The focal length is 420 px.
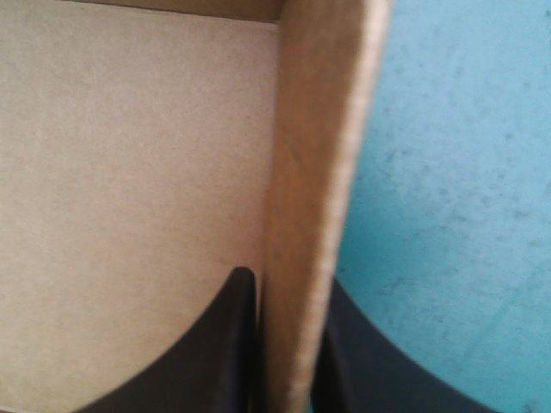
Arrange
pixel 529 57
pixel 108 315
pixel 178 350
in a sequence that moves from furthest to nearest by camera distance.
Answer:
pixel 108 315 → pixel 529 57 → pixel 178 350

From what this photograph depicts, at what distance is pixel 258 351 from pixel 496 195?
0.10 m

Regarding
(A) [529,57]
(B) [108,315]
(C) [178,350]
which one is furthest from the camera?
(B) [108,315]

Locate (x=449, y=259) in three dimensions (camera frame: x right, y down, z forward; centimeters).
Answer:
(6.6, 2.7, 16.1)

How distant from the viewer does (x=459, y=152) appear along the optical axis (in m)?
0.16

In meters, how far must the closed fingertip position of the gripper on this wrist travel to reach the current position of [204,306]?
0.06

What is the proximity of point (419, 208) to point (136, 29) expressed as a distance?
0.13 meters

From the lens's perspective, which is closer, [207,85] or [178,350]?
[178,350]

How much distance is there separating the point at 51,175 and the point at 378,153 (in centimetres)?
13.2

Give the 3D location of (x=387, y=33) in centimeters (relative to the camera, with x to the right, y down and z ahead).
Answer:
(4.0, -5.4, 15.0)

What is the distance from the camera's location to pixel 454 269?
0.530 feet

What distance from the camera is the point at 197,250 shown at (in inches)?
6.78

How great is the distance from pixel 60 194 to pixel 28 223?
1.9cm

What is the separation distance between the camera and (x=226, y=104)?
0.540 ft

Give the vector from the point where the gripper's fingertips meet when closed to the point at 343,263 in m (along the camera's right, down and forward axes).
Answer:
(0.025, -0.002, 0.044)

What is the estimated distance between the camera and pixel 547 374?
0.16 metres

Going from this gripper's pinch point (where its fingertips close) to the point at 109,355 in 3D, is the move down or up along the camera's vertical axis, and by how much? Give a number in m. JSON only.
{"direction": "down", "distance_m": 0.039}

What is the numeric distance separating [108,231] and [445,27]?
151mm

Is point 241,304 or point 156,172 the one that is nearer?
point 241,304

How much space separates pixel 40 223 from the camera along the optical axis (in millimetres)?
179

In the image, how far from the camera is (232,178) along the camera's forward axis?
0.17 m

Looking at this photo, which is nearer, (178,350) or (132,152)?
(178,350)

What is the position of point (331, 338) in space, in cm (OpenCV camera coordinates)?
(1.1, 3.0, 8.3)

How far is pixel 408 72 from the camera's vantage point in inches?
6.16

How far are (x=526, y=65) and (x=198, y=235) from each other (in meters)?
0.14

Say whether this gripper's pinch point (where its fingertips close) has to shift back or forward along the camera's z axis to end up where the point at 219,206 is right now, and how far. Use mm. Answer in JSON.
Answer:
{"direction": "forward", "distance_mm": 47}

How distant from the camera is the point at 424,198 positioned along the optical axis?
0.16 m
